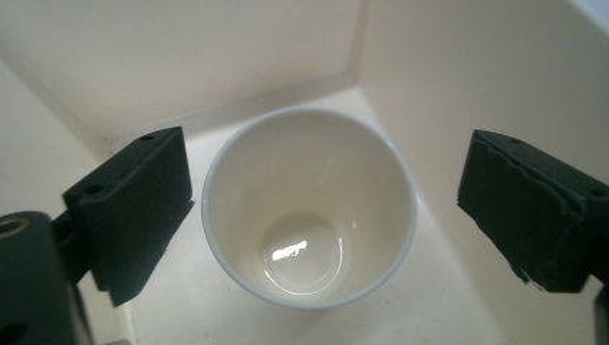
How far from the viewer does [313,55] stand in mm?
241

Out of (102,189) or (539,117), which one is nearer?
(102,189)

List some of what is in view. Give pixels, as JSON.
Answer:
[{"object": "cup", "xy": [309, 209]}]

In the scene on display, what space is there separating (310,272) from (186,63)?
0.522 feet

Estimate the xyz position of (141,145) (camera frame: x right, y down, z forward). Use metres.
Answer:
(-0.043, -0.007, 0.082)

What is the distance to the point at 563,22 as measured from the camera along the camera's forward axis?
10.8 cm

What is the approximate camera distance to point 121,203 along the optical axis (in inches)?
2.63

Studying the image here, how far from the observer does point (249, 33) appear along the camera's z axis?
208 mm

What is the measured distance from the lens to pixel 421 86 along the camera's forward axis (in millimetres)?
188

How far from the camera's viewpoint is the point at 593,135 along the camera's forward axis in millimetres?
110

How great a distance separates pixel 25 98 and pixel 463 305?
282mm

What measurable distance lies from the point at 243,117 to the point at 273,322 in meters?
0.148

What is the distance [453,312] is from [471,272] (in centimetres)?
2.7

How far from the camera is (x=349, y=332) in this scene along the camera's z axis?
0.179 metres

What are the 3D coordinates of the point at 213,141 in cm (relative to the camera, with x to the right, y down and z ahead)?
(-6.8, -2.3, 23.3)

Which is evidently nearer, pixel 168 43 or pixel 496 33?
pixel 496 33

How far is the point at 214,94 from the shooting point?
0.778ft

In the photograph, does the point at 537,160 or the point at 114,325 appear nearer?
the point at 537,160
